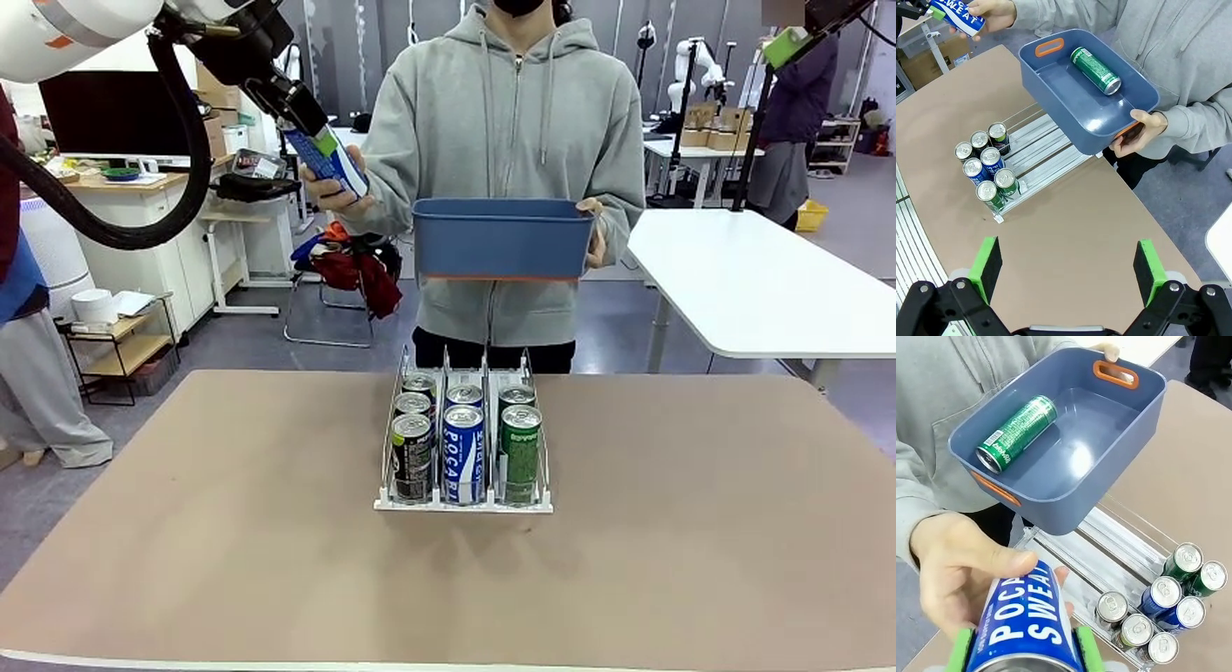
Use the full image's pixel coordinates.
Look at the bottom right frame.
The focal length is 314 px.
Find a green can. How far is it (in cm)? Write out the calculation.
Pixel: (1017, 432)
Edge pixels: (1006, 421), (1029, 445)
Span in pixels = √((1029 - 1006)² + (445 - 421)²) = 33 px
Physical span ≈ 4.9 cm
Depth = focal length × physical span / span in pixels = 314 × 4.9 / 33 = 46.6 cm
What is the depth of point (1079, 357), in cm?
44.9
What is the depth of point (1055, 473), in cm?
44.4
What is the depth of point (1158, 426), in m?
0.743
